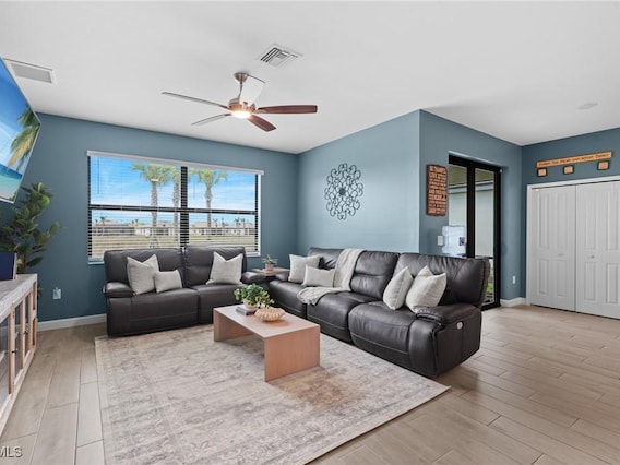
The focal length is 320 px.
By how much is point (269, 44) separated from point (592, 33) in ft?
7.88

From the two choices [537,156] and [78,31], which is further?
[537,156]

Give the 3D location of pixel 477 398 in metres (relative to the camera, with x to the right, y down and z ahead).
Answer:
(1.26, 1.26, 2.52)

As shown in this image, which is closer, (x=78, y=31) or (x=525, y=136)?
(x=78, y=31)

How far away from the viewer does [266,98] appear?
360 cm

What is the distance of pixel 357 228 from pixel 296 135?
68.6 inches

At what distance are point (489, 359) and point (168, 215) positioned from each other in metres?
4.57

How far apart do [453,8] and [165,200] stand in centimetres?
431

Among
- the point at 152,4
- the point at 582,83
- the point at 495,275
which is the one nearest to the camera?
the point at 152,4

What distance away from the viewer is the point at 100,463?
1721mm

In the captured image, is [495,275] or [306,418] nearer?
[306,418]

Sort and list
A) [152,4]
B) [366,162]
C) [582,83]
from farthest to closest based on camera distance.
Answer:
[366,162], [582,83], [152,4]

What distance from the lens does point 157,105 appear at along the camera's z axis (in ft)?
12.3

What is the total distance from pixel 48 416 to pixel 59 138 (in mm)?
3477

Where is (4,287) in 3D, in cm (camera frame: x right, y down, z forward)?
(-235, 42, 239)

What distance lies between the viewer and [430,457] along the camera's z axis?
1849mm

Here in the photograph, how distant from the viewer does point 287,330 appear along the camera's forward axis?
2845mm

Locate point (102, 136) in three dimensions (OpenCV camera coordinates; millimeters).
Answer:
(-2881, -1320, 4357)

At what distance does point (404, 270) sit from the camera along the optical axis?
3457 millimetres

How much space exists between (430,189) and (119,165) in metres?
4.32

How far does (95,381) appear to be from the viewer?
103 inches

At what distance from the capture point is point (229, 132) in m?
4.85

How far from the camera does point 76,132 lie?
13.7 ft
